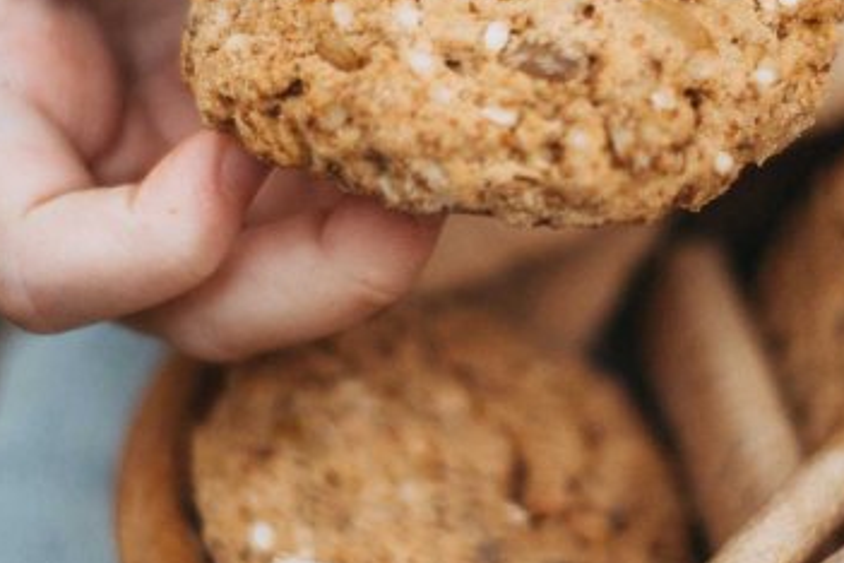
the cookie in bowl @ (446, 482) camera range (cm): 27.5
